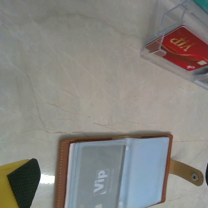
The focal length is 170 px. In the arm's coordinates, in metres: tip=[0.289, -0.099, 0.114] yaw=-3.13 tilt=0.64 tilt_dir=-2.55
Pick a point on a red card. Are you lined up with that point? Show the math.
Red card: pixel (189, 50)
Where the gripper would land if lowered vertically: (71, 129)
Gap right in the image ≈ 0.128 m
Gap up in the image ≈ 0.085 m
Image right, in the arm's axes = (cos(yaw), sin(yaw)) = (cos(-3.13), sin(-3.13)) = (-1.000, -0.012)
Image up, in the arm's axes = (-sin(yaw), cos(yaw)) = (0.012, -1.000)
Move = gap right × image right + gap up × image up = 0.128 × (-1.000, -0.012) + 0.085 × (0.012, -1.000) = (-0.127, -0.087) m
New position = tip + move = (0.289, -0.099) + (-0.127, -0.087) = (0.162, -0.186) m
Distance to move = √((-0.127)² + (-0.087)²) = 0.154 m
Lined up (within 0.02 m)? 0.154 ≥ 0.02, so no
